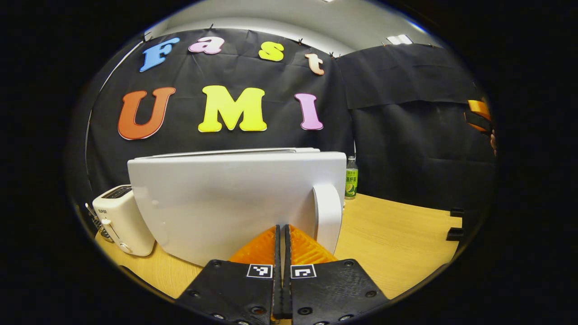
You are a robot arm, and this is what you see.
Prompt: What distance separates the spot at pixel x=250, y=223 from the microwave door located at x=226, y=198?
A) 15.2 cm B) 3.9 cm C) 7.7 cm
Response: B) 3.9 cm

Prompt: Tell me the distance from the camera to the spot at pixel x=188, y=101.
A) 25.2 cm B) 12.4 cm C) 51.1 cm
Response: C) 51.1 cm

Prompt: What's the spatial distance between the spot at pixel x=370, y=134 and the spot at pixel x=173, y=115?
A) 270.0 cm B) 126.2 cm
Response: B) 126.2 cm

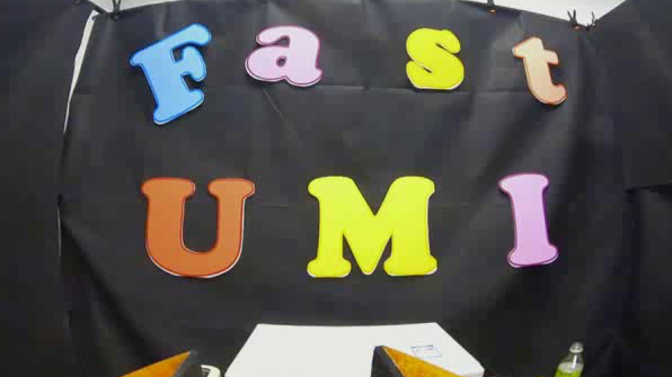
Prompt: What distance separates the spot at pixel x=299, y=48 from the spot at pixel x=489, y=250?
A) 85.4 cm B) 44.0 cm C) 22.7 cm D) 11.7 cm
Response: A) 85.4 cm

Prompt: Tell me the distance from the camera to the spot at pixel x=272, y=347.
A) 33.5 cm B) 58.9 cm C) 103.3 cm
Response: B) 58.9 cm

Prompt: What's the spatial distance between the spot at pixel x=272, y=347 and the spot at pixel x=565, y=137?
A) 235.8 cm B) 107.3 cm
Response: B) 107.3 cm

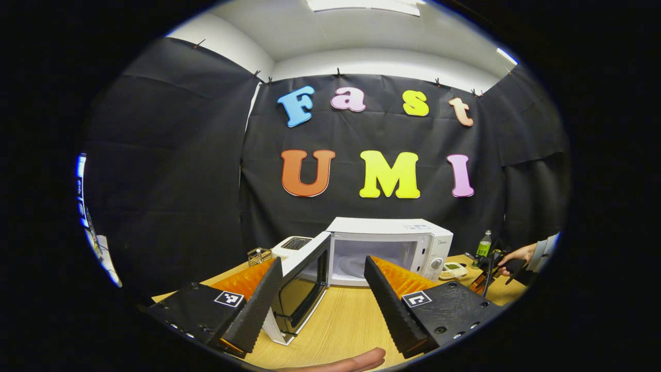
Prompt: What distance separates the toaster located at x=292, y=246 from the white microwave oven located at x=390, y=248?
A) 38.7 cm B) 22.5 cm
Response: A) 38.7 cm

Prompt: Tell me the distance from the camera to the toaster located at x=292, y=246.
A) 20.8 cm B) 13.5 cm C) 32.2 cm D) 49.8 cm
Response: D) 49.8 cm

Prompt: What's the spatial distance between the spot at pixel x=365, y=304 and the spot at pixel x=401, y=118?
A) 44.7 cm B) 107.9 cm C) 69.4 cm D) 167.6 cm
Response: B) 107.9 cm

